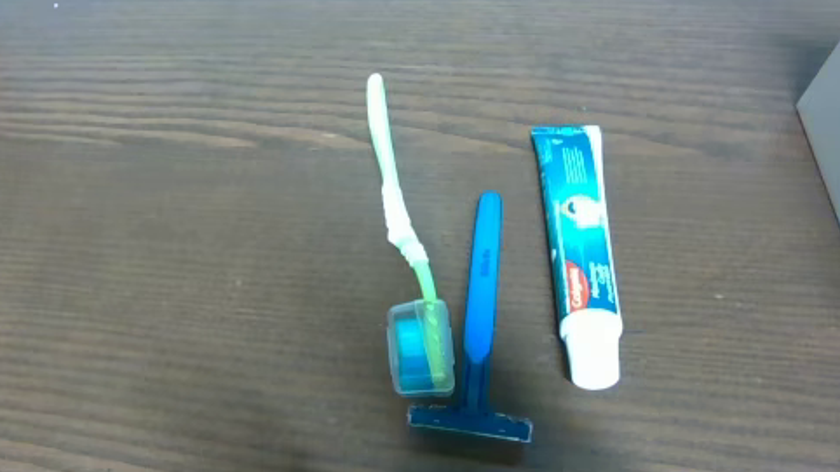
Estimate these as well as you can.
### Before I pick it up, is the toothpaste tube wider than 0.01 meters? (Y/N)
Y

### Estimate the camera's range to the toothbrush at pixel (399, 230).
About 0.251 meters

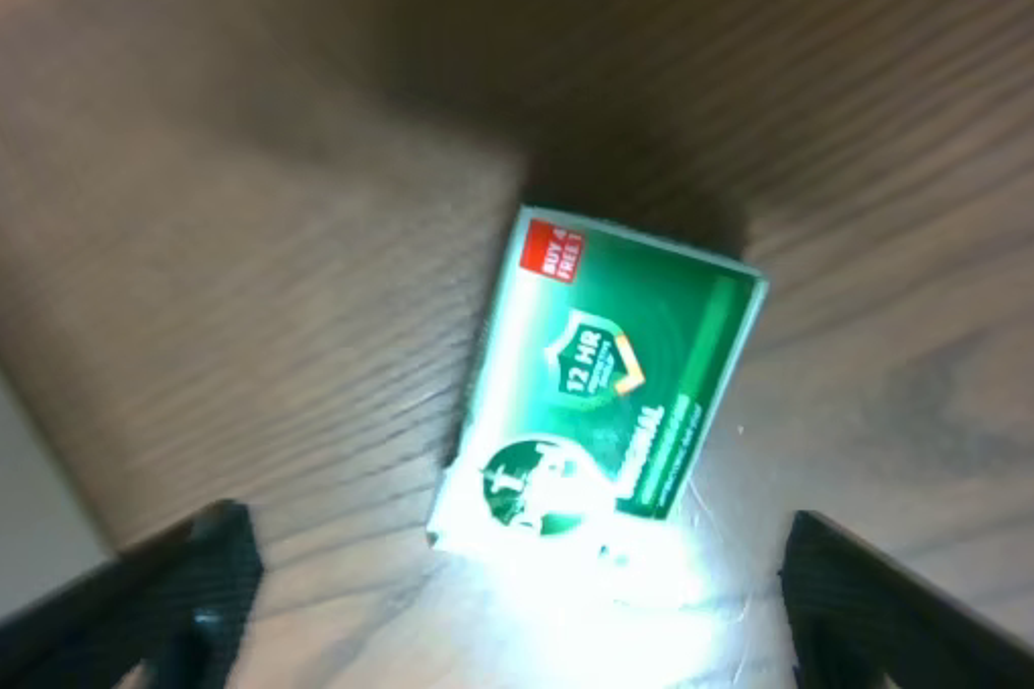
### Before I pick it up, is the green box wider than 0.03 meters? (Y/N)
Y

### Estimate the camera's range to the green box.
About 0.138 meters

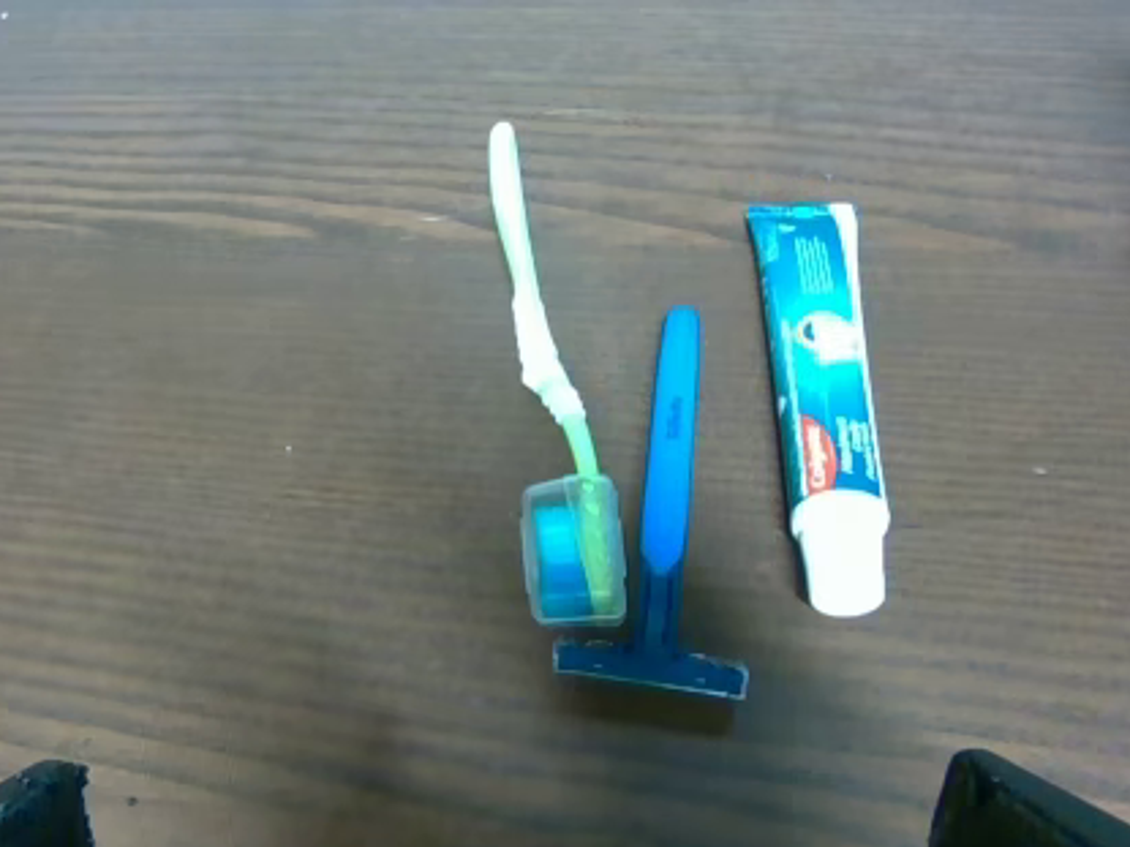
### Estimate the camera's range to the toothpaste tube.
About 0.255 meters

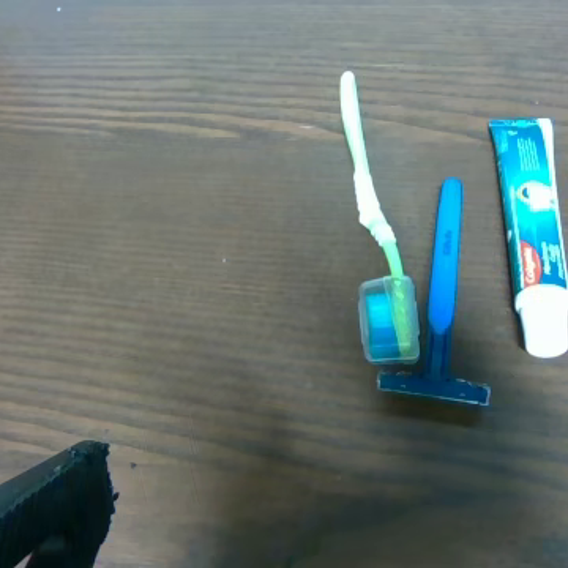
### Estimate the camera's range to the toothbrush at pixel (369, 213).
About 0.251 meters

